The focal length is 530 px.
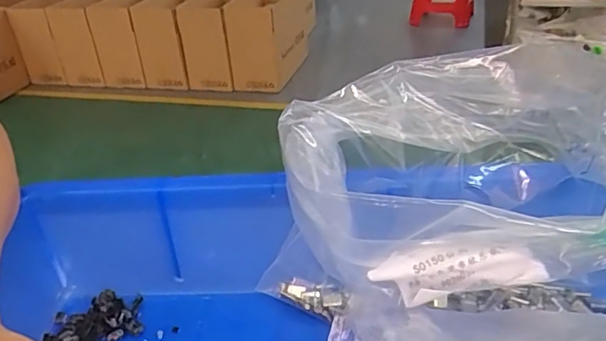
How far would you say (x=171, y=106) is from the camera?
289.2 cm

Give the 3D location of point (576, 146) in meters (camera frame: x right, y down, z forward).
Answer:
(0.136, -0.012, 0.269)

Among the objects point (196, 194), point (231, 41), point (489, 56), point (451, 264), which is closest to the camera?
point (451, 264)

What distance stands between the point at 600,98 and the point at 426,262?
0.116 meters

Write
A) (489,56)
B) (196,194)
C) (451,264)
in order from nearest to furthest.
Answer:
1. (451,264)
2. (489,56)
3. (196,194)

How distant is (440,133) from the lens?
0.278 metres

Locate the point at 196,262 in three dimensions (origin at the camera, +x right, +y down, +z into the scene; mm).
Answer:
(-63, 54, 311)

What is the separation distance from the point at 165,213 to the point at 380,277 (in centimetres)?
13.7

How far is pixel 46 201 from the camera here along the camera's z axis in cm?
29.6

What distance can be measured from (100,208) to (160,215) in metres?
0.034

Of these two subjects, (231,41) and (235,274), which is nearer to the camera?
(235,274)

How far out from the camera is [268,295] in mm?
308

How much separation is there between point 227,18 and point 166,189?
8.190ft

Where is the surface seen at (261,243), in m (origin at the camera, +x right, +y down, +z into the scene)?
(-0.024, 0.041, 0.300)

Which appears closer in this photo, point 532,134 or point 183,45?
point 532,134

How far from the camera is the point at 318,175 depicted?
0.228 metres

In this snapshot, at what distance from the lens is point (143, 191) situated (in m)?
0.291

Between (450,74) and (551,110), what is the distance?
57mm

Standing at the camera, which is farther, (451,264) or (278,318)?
(278,318)

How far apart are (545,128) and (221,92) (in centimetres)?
258.8

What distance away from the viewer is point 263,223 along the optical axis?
29.3cm

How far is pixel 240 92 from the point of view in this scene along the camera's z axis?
2745mm

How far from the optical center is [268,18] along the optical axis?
2.528 metres
